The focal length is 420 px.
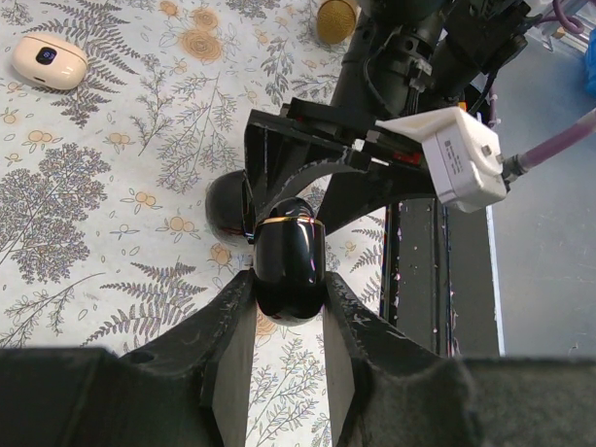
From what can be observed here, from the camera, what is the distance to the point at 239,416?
105 mm

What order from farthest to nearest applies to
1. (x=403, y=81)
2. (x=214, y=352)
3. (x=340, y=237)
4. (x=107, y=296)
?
(x=340, y=237)
(x=107, y=296)
(x=403, y=81)
(x=214, y=352)

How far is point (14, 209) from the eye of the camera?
30.5 centimetres

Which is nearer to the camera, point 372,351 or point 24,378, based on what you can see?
point 24,378

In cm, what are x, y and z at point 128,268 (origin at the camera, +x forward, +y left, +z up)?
(31.9, 13.0, -3.5)

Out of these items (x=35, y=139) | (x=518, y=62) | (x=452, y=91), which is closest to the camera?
(x=35, y=139)

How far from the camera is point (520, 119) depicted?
0.619 metres

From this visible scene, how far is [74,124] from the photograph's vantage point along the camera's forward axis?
352 mm

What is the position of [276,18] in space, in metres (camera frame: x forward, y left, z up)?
(0.510, 0.026, 0.249)

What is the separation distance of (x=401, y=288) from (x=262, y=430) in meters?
0.186

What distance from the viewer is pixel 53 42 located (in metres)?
0.352

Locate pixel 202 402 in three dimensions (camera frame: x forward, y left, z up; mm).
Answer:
(64, 15, -28)

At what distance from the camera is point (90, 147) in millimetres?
349

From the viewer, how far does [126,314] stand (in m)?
0.304

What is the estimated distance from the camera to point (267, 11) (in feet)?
1.673

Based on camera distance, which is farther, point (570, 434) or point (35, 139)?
point (35, 139)

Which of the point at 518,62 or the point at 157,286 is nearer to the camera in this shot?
the point at 157,286

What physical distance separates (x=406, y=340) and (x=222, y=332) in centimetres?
3.9

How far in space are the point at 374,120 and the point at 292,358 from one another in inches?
7.75

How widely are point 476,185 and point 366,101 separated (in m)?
0.097

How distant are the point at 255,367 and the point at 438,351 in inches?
7.08

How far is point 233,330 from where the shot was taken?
0.092 metres

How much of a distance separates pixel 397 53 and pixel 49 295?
0.946ft
